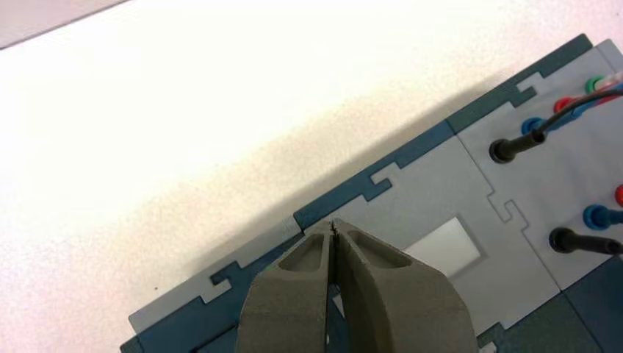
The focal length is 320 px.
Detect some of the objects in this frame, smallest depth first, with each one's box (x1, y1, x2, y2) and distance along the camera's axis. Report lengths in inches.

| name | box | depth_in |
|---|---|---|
| gray puzzle panel | [129, 216, 301, 334] | 6.5 |
| gray puzzle panel | [328, 137, 559, 334] | 6.6 |
| white rectangular block | [403, 217, 480, 277] | 6.6 |
| gray puzzle panel | [458, 42, 623, 289] | 6.8 |

